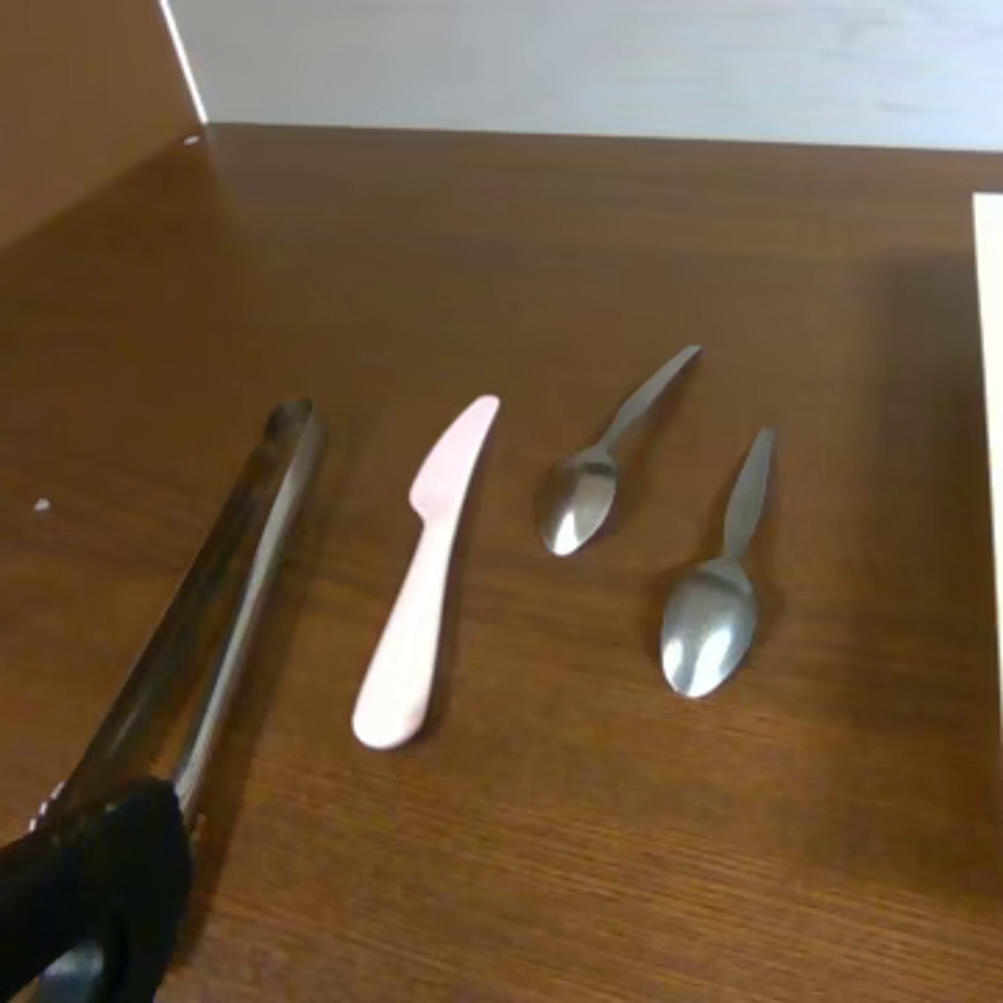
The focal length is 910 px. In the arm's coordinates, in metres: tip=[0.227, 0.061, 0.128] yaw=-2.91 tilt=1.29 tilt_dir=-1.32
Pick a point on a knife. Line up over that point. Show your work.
Knife: pixel (427, 569)
Spot straight below the gripper: below the image
Error right in the image ≈ -0.075 m
Error up in the image ≈ 0.168 m
Image right, in the arm's axes = (cos(yaw), sin(yaw)) = (cos(-2.91), sin(-2.91)) = (-0.973, -0.230)
Image up, in the arm's axes = (-sin(yaw), cos(yaw)) = (0.230, -0.973)
Move = error right · image right + error up · image up = -0.075 · (-0.973, -0.230) + 0.168 · (0.230, -0.973) = (0.112, -0.146) m
New position = tip + move = (0.227, 0.061) + (0.112, -0.146) = (0.339, -0.085) m
Length of the move = √(0.112² + (-0.146)²) = 0.184 m
Lined up before the move (within 0.02 m)? 0.184 ≥ 0.02, so no
